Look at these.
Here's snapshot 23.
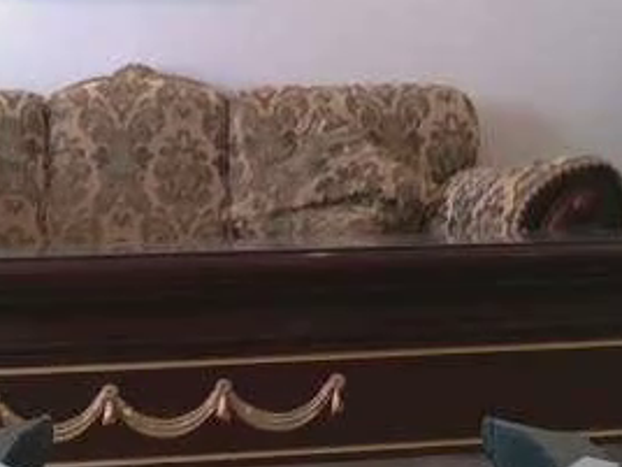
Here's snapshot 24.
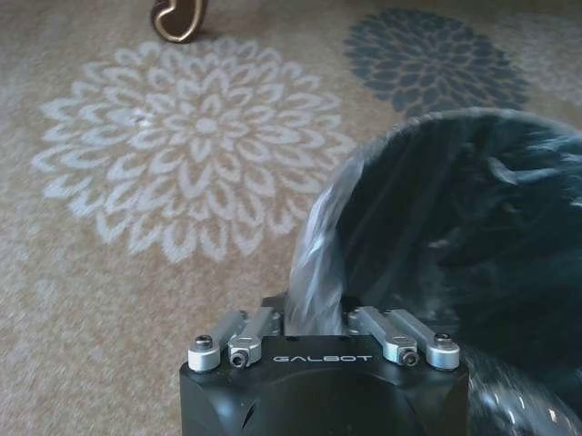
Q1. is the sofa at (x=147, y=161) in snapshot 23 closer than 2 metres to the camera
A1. nope

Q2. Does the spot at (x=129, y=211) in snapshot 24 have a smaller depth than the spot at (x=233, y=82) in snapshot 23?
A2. yep

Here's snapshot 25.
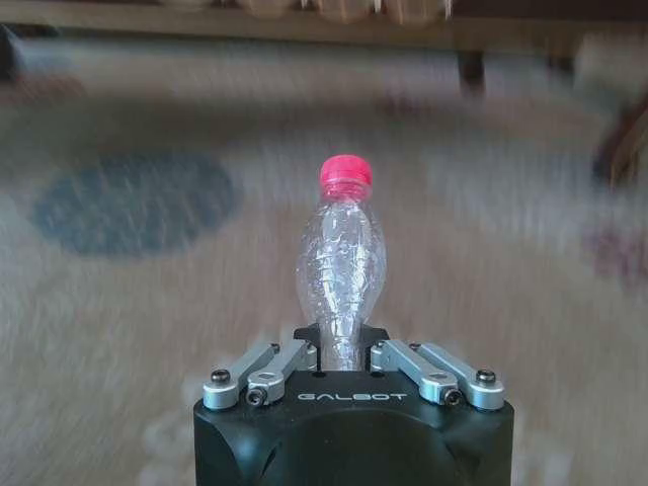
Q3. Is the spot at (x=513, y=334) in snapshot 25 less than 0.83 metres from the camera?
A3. yep

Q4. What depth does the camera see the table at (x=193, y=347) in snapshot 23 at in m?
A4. 0.85 metres

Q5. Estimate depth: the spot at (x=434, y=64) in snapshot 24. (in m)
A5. 0.70 metres

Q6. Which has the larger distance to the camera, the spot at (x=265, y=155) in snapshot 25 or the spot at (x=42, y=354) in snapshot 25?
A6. the spot at (x=265, y=155) in snapshot 25

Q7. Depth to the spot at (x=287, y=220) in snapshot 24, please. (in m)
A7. 0.48 metres

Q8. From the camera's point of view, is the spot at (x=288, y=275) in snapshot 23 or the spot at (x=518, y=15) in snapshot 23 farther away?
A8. the spot at (x=518, y=15) in snapshot 23

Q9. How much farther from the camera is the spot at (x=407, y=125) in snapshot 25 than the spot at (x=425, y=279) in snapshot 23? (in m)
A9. 0.25 metres

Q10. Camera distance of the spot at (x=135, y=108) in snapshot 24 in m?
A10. 0.53 metres

